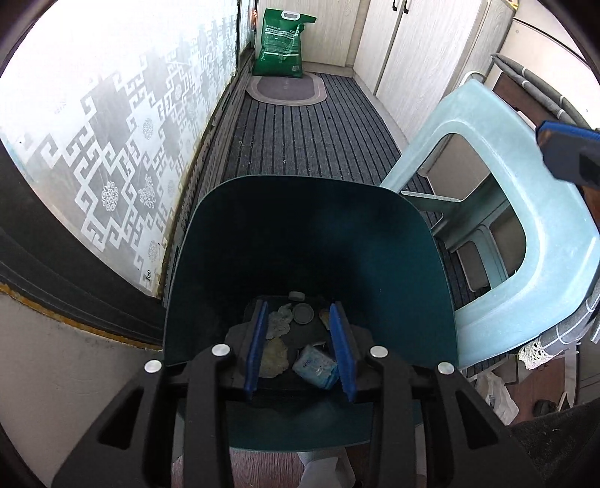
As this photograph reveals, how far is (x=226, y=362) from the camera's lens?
0.229ft

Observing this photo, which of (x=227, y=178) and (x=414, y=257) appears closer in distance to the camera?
(x=414, y=257)

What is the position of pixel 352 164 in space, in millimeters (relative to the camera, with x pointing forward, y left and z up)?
(657, -166, 259)

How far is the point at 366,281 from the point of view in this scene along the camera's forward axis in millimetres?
314

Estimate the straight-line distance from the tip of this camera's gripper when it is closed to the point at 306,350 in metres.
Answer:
0.26

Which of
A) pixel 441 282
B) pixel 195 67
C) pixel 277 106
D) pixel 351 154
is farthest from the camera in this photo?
pixel 277 106

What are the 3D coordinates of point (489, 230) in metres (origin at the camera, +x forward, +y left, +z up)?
(0.399, -0.449, 0.044)

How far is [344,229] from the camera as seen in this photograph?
0.27 metres

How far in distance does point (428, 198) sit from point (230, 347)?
44.9 centimetres

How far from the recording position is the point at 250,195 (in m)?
0.21

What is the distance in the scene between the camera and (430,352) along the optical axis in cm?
17.4

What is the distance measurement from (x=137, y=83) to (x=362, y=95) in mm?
1103

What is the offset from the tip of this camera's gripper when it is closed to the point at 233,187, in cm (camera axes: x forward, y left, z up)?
(6.9, 5.9, 9.1)

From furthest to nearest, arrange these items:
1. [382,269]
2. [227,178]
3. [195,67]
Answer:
[227,178] → [195,67] → [382,269]

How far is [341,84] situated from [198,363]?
52.57 inches

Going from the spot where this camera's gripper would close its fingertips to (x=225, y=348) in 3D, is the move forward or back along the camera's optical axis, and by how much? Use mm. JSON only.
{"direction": "back", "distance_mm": 56}

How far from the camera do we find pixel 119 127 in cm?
15.4

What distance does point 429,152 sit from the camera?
219mm

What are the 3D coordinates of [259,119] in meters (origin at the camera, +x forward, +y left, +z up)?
(0.720, 0.137, 0.458)

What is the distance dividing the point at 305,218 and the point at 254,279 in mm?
151

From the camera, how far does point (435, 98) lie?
47.0cm

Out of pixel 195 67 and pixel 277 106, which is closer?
pixel 195 67

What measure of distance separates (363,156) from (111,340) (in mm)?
758

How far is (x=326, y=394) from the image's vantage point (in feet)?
1.01

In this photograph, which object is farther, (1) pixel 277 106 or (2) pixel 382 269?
(1) pixel 277 106

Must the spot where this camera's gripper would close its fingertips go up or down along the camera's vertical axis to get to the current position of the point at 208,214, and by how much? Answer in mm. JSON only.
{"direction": "up", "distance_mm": 65}

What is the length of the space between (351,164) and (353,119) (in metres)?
0.30
